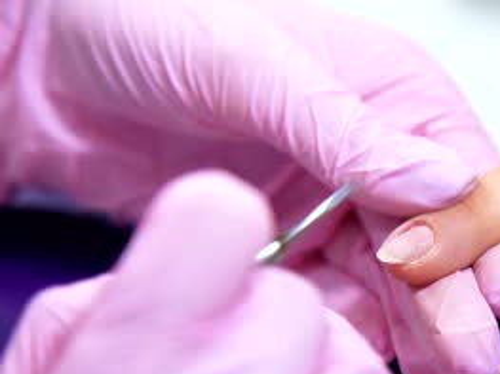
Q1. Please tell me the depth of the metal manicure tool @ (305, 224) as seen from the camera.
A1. The estimated depth of the metal manicure tool @ (305, 224) from the camera is 33.6cm.

